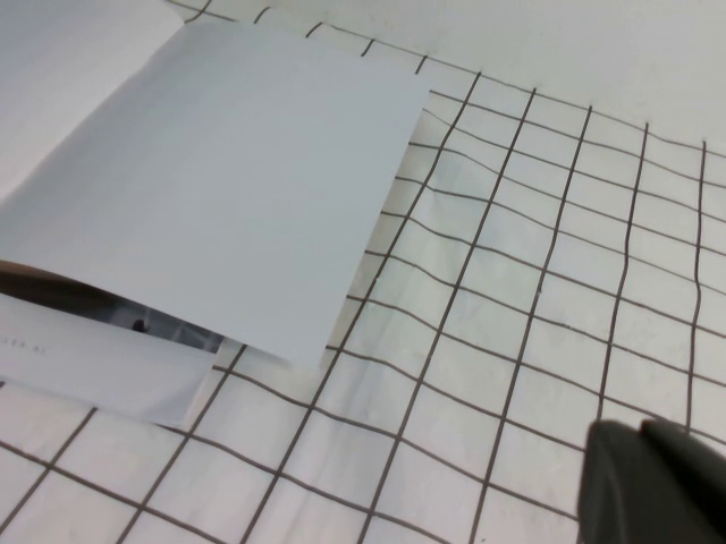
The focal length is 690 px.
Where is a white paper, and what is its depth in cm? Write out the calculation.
Pixel: (121, 371)
Edges: (86, 401), (108, 325)
Apparent size = √((108 - 86)² + (401 - 325)²) = 79 px
Physical size ≈ 4.2 cm
Distance = focal length × physical size / apparent size = 690 × 4.2 / 79 = 36.7 cm
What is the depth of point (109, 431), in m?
0.326
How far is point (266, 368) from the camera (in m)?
0.358
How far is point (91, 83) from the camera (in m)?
0.470
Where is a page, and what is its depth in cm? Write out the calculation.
Pixel: (218, 204)
Edges: (84, 123), (373, 225)
Apparent size = √((373 - 84)² + (225 - 123)²) = 306 px
Physical size ≈ 19.3 cm
Distance = focal length × physical size / apparent size = 690 × 19.3 / 306 = 43.5 cm
